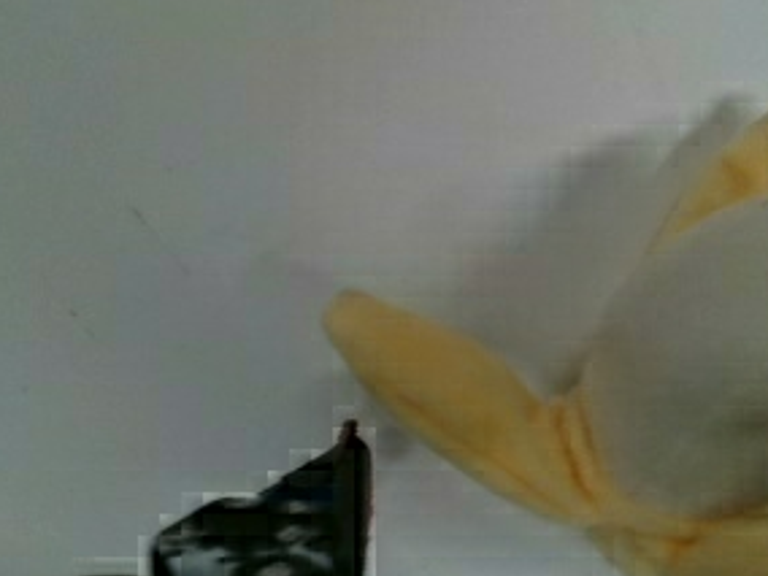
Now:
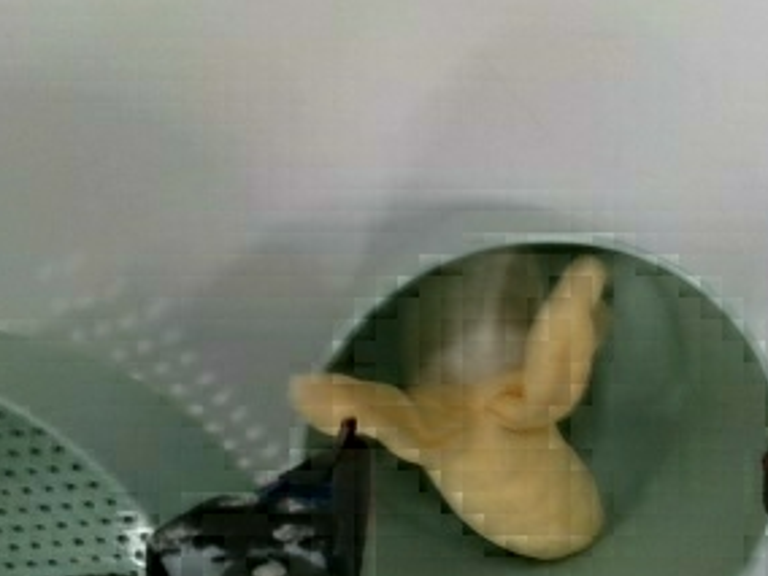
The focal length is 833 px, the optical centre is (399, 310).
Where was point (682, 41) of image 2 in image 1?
out of view
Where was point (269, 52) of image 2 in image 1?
out of view
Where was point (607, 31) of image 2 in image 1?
out of view
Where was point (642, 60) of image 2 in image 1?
out of view
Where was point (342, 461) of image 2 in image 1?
on the gripper
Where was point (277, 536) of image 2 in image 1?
on the gripper
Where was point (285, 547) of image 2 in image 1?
on the gripper
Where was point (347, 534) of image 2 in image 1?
on the gripper
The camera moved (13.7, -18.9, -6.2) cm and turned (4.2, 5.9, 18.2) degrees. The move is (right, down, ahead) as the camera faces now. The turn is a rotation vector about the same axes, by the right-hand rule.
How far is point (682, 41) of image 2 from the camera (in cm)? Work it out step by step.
In image 1: out of view, so can't triangulate
Estimated depth ~ 26.8 cm
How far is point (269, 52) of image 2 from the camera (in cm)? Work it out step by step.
In image 1: out of view, so can't triangulate
Estimated depth ~ 27.0 cm
